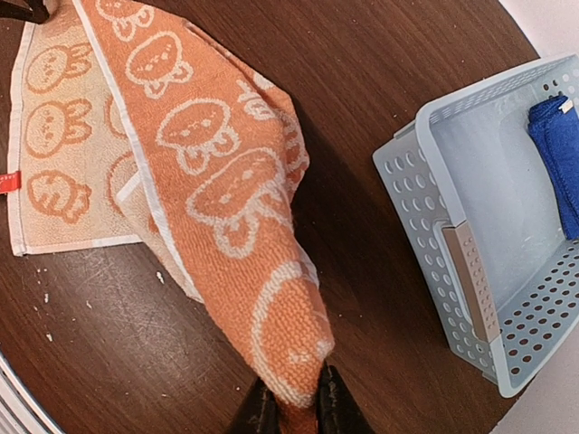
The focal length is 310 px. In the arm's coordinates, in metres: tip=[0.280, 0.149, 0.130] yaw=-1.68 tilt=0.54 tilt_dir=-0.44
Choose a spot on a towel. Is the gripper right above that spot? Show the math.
Towel: at (554, 128)
Where the gripper would land: (298, 379)
Gap right in the picture ≈ 0.290 m
Gap up in the picture ≈ 0.152 m
Picture right, in the arm's axes = (cos(yaw), sin(yaw)) = (cos(-1.68), sin(-1.68)) = (-0.109, -0.994)
Picture up, in the arm's axes = (-sin(yaw), cos(yaw)) = (0.994, -0.109)
Move = gap right × picture right + gap up × picture up = 0.290 × (-0.109, -0.994) + 0.152 × (0.994, -0.109) = (0.119, -0.305) m
Goal = tip + move = (0.280, 0.149) + (0.119, -0.305) = (0.399, -0.156) m
Distance to move = √(0.119² + (-0.305)²) = 0.327 m
Lined up (within 0.02 m)? 0.327 ≥ 0.02, so no
